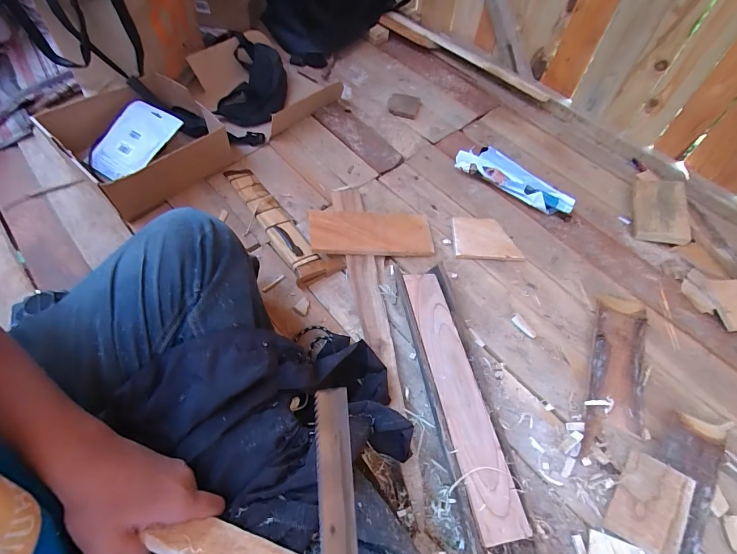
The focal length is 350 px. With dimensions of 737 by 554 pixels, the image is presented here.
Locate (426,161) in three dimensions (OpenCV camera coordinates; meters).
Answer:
(0.139, -0.276, 0.837)

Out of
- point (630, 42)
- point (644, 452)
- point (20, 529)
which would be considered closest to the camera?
point (20, 529)

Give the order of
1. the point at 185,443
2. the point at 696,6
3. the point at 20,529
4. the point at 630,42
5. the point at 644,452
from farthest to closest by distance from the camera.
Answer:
1. the point at 630,42
2. the point at 696,6
3. the point at 644,452
4. the point at 185,443
5. the point at 20,529

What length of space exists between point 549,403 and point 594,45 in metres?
0.858

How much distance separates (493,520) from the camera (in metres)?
0.423

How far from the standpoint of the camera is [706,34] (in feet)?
2.341

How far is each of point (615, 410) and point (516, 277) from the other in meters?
0.269

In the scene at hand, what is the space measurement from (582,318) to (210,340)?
0.624 m

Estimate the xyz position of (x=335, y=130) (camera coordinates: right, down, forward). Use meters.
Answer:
(-0.083, -0.370, 0.888)

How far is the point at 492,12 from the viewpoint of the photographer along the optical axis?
0.948 metres

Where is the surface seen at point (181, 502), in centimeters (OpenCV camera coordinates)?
(-16.0, 19.3, 30.1)

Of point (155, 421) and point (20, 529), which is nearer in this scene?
point (20, 529)

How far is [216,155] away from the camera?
76.4 centimetres

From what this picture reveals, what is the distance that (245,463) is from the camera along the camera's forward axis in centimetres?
34.4

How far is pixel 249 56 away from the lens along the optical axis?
982mm

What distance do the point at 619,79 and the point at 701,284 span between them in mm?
525

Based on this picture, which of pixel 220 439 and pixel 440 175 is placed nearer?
pixel 220 439

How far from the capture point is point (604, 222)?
772 millimetres

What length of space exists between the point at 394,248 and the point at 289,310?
226 millimetres

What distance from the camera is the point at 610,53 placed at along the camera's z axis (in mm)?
842

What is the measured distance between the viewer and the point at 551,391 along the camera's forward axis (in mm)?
572

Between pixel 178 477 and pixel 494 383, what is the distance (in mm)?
457
